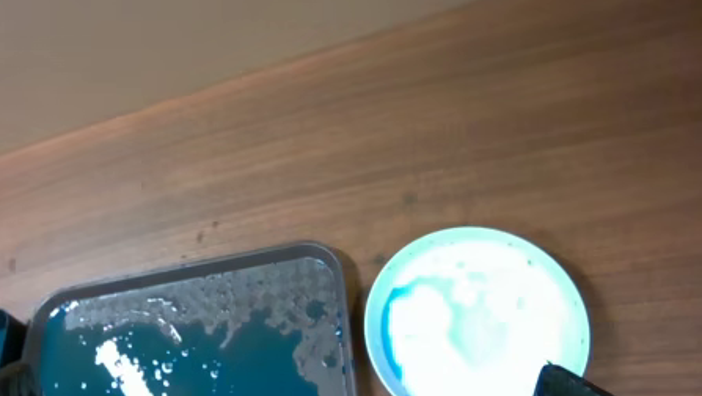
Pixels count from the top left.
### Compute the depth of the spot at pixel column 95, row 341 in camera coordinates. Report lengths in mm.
About 563 millimeters

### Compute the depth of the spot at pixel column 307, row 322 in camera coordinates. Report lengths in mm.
About 518 millimeters

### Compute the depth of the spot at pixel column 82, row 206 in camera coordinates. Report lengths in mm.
About 678 millimeters

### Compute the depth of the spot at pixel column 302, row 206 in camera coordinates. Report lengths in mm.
About 593 millimeters

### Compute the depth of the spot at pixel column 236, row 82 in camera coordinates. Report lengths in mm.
About 724 millimeters

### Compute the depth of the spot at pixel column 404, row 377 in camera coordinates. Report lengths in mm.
About 469 millimeters

